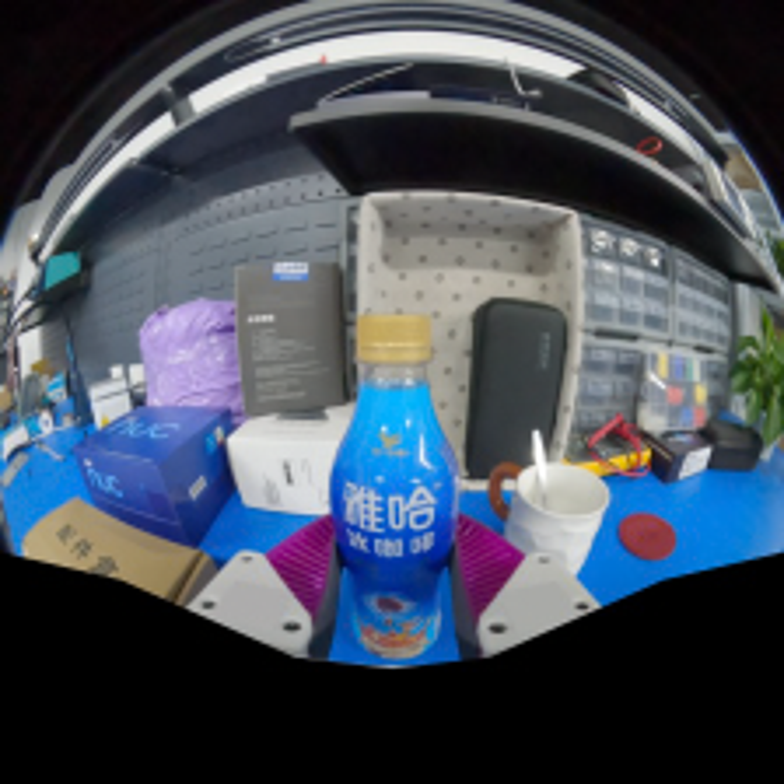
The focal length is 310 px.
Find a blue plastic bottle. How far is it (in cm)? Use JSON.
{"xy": [393, 509], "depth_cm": 9.8}
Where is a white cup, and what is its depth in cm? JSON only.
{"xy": [554, 516], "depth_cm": 17.4}
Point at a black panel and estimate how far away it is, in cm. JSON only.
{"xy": [516, 379], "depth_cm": 32.4}
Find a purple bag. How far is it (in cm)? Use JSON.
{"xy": [187, 355], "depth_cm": 36.8}
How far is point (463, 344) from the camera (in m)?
0.395
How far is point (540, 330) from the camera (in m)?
0.306
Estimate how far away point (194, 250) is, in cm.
57.9
